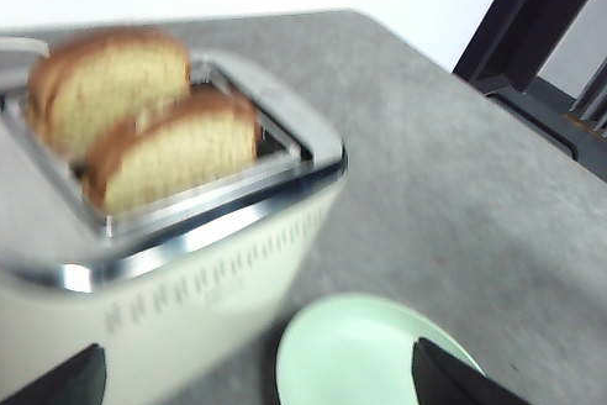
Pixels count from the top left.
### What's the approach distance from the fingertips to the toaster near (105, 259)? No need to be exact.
5 in or so.

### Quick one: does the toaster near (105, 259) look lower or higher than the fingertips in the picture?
The toaster near (105, 259) is higher in the picture.

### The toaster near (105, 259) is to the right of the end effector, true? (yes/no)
No

